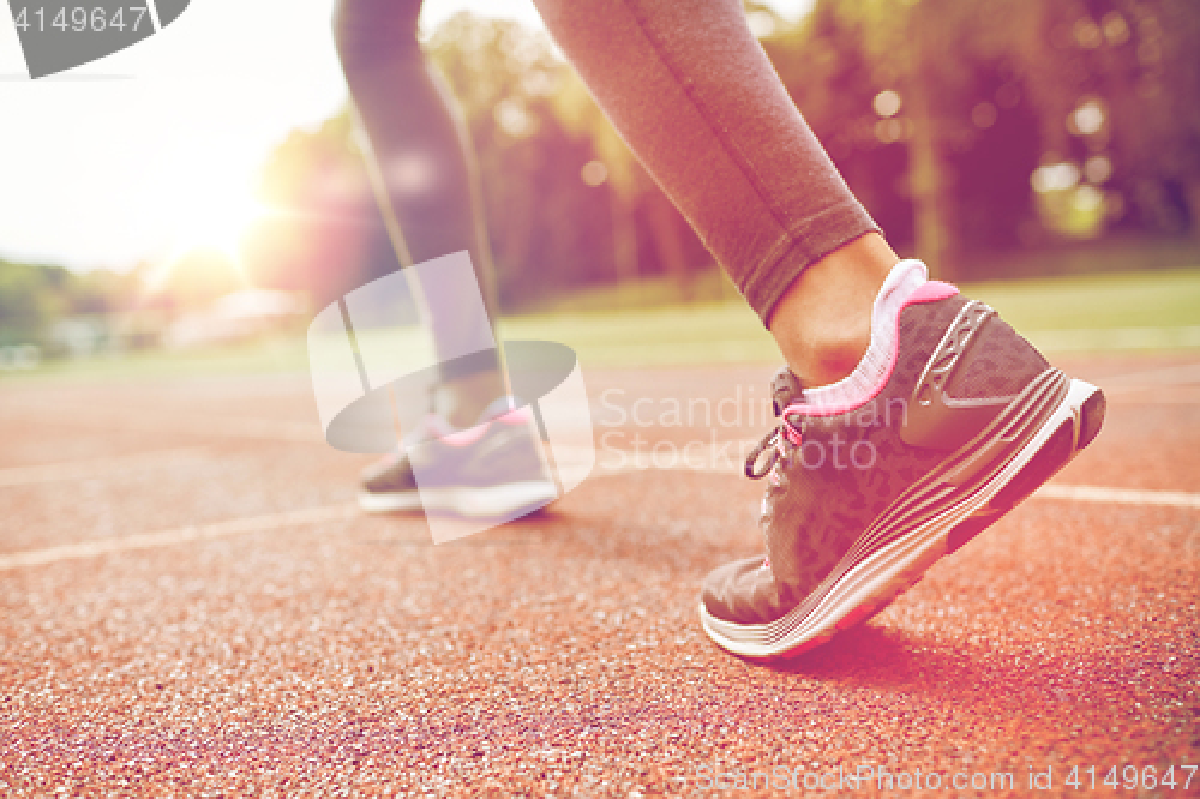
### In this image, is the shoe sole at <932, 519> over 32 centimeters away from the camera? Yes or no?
Yes.

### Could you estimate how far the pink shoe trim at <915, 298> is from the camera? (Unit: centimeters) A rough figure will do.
~64 centimeters.

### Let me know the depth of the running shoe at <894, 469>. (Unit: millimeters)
~649 millimeters.

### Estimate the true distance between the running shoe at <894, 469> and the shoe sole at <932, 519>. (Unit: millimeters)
~34 millimeters.

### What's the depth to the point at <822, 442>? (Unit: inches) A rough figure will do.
~26 inches.

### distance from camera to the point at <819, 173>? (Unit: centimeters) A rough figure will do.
~67 centimeters.

